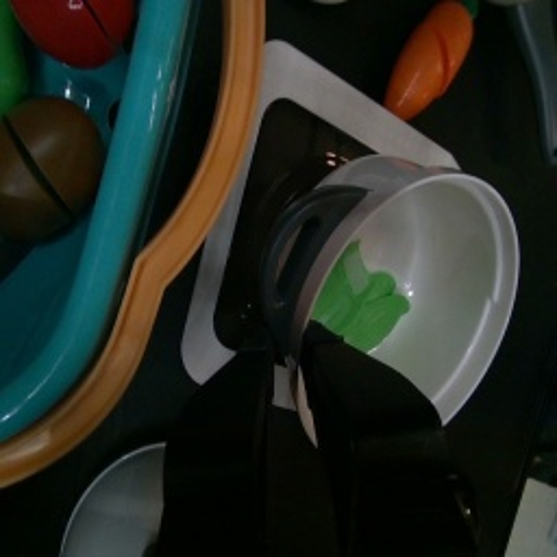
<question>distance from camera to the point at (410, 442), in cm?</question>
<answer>Around 7.1 centimetres.</answer>
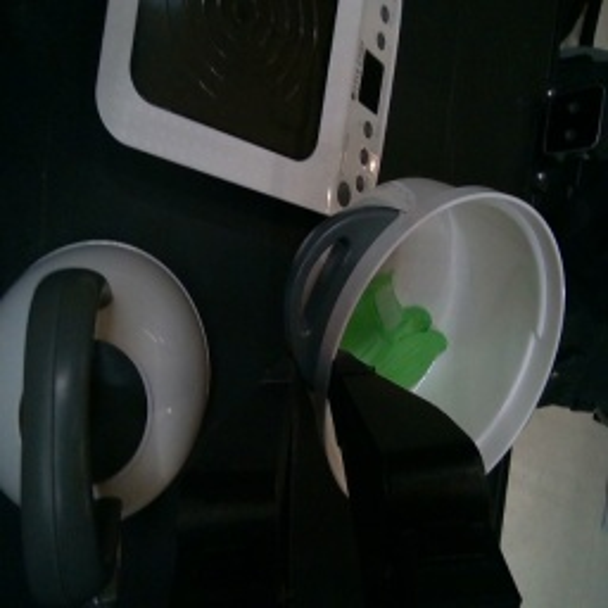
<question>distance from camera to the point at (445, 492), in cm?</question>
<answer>Around 7.1 centimetres.</answer>
